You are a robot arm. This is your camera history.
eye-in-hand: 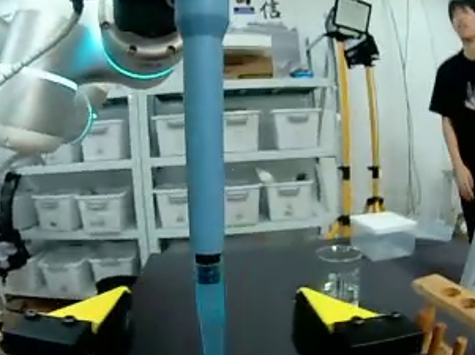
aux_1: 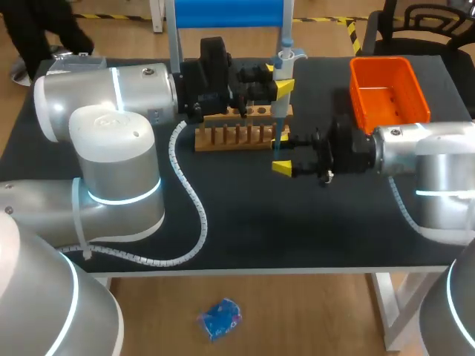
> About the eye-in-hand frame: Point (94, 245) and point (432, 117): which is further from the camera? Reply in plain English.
It's point (432, 117).
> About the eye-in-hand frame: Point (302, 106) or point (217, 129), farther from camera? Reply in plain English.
Point (302, 106), by depth.
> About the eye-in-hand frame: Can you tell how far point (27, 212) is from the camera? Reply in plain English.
Maybe 185 cm.
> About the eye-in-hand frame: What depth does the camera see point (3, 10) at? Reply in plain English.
I'd say 215 cm.
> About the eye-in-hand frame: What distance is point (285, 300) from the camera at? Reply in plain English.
47 cm.
